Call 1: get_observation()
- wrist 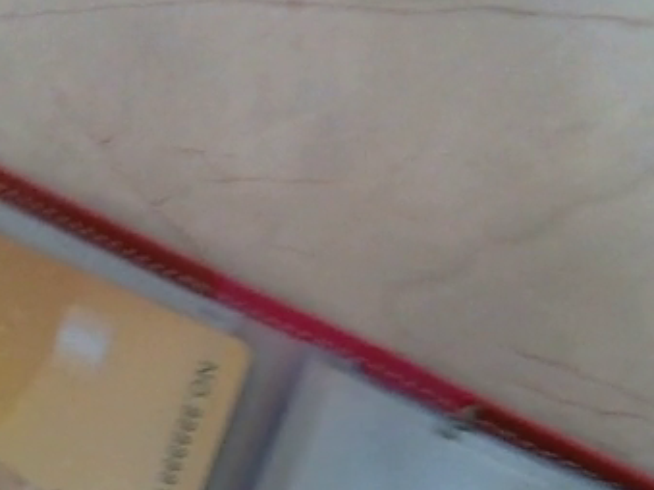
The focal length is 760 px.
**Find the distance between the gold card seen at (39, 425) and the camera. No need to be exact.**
12 cm

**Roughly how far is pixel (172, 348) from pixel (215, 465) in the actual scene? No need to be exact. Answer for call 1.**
2 cm

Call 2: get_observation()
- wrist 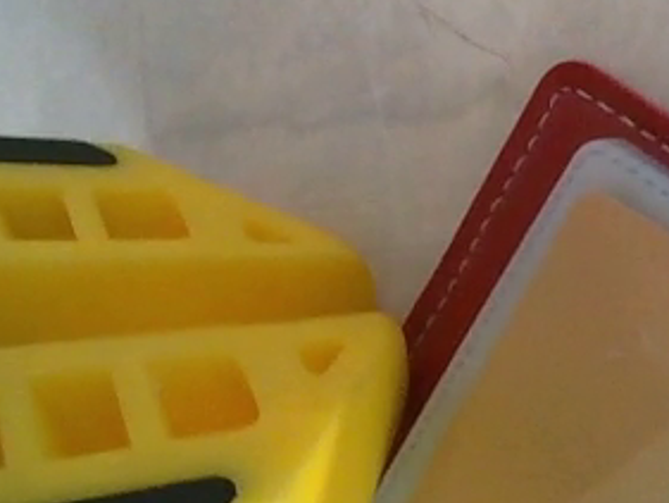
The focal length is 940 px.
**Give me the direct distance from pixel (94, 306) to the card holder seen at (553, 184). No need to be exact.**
6 cm

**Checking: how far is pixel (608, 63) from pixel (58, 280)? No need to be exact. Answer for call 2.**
7 cm

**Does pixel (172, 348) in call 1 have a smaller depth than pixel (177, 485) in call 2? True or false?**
false

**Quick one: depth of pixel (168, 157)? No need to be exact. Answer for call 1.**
13 cm

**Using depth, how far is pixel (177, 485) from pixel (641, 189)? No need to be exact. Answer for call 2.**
6 cm

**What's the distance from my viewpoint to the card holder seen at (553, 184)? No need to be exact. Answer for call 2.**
11 cm

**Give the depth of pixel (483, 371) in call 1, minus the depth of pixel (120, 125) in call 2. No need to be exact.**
-5 cm

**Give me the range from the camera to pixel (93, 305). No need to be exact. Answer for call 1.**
12 cm

